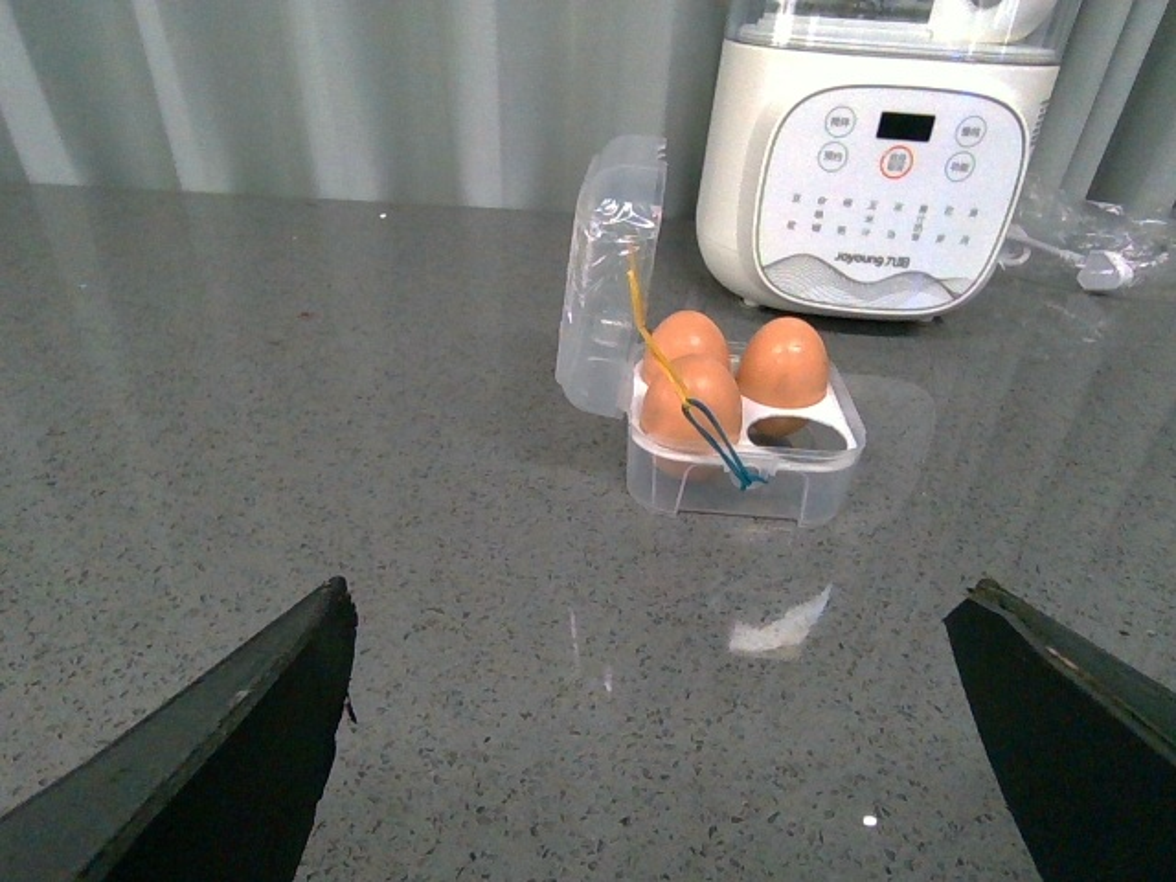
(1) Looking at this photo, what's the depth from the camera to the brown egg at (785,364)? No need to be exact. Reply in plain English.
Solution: Somewhere near 33 cm.
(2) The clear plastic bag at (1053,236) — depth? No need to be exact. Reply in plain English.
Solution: The depth is 63 cm.
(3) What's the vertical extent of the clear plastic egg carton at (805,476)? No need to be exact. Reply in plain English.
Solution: It stands 14 cm high.
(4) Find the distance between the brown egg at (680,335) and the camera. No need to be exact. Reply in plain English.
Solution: Its depth is about 33 cm.
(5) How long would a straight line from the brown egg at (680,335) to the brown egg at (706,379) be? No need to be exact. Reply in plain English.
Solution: My estimate is 4 cm.
